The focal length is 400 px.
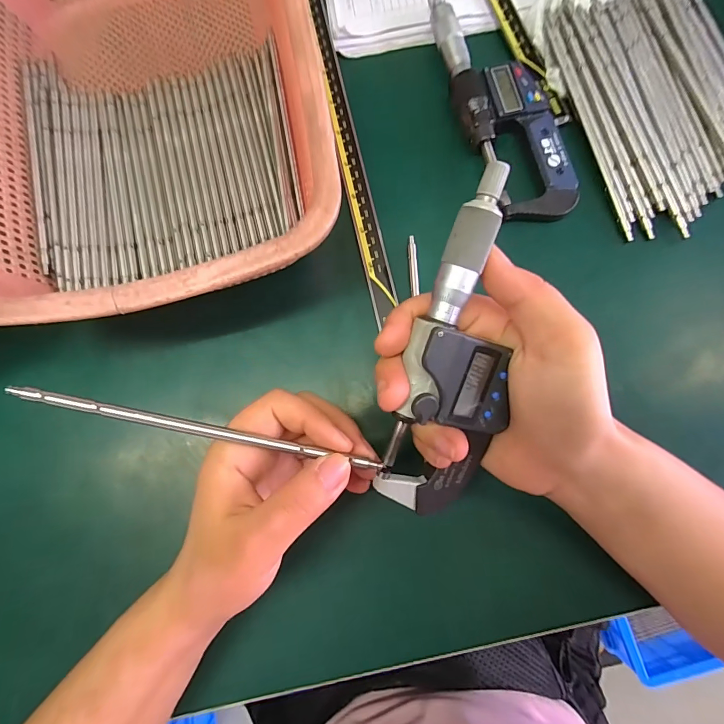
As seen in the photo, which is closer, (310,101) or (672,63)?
(310,101)

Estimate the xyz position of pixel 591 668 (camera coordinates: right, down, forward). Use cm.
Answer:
(21.8, 29.1, 39.6)

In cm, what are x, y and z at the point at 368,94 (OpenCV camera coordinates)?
(0.5, -19.5, 28.9)

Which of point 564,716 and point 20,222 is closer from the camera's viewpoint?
point 20,222

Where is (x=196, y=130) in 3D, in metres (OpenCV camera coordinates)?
(-0.114, -0.160, 0.269)

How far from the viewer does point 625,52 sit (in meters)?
0.272

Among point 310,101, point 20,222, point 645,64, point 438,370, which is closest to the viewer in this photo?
point 438,370

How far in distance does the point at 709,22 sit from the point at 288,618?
1.568ft

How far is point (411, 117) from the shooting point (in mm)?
287

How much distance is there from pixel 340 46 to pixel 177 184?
0.520 feet

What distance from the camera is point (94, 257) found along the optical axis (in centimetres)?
25.5

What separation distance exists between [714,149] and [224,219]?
32.4 cm

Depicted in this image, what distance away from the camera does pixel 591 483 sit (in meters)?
0.177

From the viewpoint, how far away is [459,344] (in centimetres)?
17.0

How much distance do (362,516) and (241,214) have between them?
0.683 feet

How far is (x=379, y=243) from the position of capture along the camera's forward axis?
26.8cm

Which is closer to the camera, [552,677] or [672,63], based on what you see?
[672,63]

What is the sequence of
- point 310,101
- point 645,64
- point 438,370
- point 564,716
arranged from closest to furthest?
point 438,370 < point 310,101 < point 645,64 < point 564,716

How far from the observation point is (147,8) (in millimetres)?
293

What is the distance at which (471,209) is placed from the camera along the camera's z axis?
0.167m

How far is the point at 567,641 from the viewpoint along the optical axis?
393 mm

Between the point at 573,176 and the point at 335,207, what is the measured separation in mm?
169

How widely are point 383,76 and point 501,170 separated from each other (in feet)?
0.620
